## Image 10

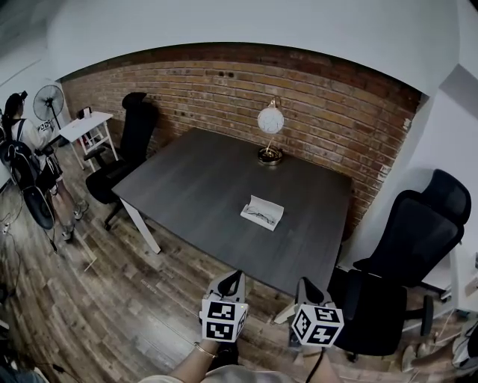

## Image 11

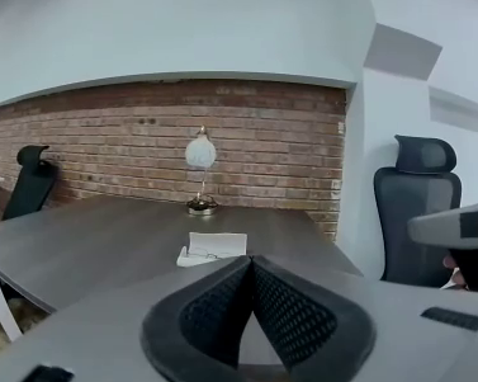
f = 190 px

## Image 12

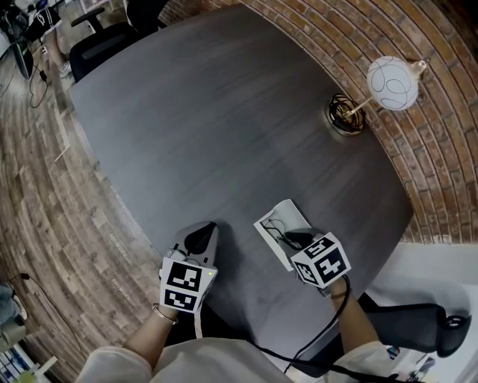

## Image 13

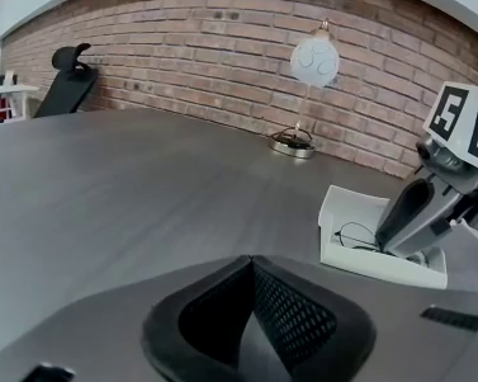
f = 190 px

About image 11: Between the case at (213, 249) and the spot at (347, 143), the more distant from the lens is the spot at (347, 143).
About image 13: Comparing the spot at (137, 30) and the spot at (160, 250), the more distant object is the spot at (137, 30).
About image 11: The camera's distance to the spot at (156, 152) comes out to 1.026 m.
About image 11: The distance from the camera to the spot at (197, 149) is 0.774 m.
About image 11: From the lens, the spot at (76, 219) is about 0.667 m away.
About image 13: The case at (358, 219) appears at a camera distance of 0.229 m.
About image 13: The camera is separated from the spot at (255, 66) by 0.632 m.
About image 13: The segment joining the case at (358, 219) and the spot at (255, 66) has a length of 0.660 m.
